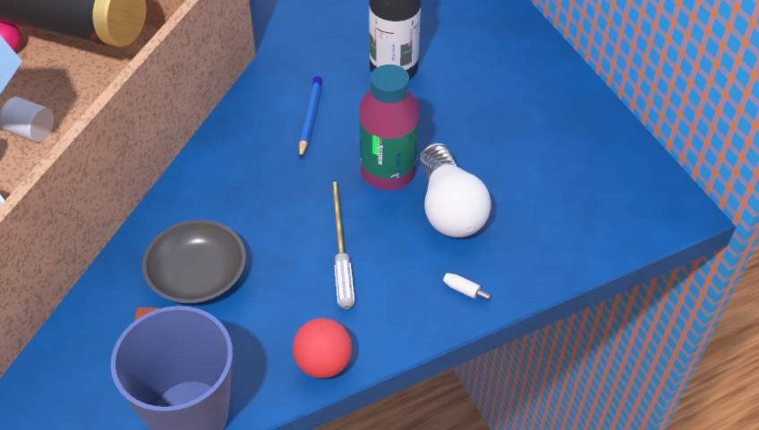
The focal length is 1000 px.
Operator: Along the viewing direction, how far away is the pencil seen at x=310, y=114?
Robot: 0.889 m
Operator: Q: distance between the pencil seen at x=310, y=114 and the cup seen at x=175, y=369?
Robot: 0.278 m
Operator: Tell me the distance from the viewpoint to the bulb seen at x=453, y=194.
Robot: 0.776 m
Operator: Estimate the camera's range to the bowl seen at x=193, y=261.
Robot: 0.793 m
Operator: What's the depth to the cup seen at x=175, y=369?
Robot: 0.713 m
Operator: Compared with the point at x=503, y=267, is the point at x=652, y=419 farther from the camera?
Robot: Yes
Operator: For my depth test, please say which of the point at x=218, y=346 and the point at x=189, y=243 is the farther object.
Robot: The point at x=189, y=243
